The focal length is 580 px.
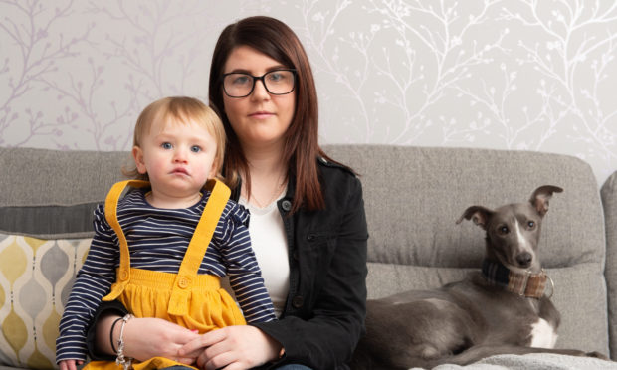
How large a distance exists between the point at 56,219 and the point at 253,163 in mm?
703

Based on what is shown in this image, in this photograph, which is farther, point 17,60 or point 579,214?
point 17,60

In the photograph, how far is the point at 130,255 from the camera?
1367mm

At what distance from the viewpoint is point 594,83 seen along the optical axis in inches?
89.7

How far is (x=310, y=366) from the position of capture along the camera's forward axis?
1.34 metres

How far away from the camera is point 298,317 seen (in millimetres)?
1447

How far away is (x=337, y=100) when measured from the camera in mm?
2393

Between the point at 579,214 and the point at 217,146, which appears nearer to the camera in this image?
the point at 217,146

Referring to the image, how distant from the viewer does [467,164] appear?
199 centimetres

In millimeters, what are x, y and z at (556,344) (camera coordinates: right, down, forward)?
(776, 499, 1805)

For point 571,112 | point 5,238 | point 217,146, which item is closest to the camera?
point 217,146

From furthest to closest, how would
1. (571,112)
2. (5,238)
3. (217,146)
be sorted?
(571,112) → (5,238) → (217,146)

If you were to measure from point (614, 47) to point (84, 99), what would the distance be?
2178 millimetres

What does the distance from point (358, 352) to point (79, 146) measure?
5.10 feet

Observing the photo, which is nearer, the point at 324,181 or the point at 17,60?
the point at 324,181

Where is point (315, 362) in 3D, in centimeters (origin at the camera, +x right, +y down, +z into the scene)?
(2, 41, 133)

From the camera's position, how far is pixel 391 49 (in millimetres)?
2348

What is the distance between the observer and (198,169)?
54.2 inches

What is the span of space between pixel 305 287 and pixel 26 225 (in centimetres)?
96

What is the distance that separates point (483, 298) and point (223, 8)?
5.04 feet

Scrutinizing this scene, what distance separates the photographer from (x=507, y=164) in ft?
6.49

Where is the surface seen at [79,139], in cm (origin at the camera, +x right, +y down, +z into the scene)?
(-99, -20, 249)

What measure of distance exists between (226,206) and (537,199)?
0.99m
